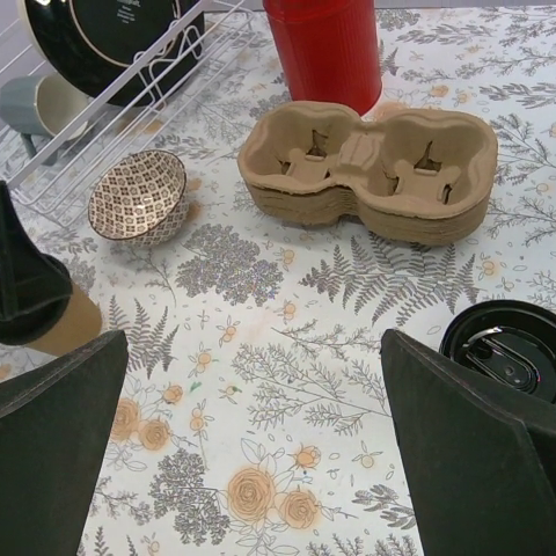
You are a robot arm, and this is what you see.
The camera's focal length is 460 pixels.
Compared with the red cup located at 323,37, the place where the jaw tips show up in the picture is lower.
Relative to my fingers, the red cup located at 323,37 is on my right.
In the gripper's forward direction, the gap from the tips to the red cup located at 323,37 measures 37.4 cm.
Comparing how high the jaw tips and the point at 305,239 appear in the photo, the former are lower.
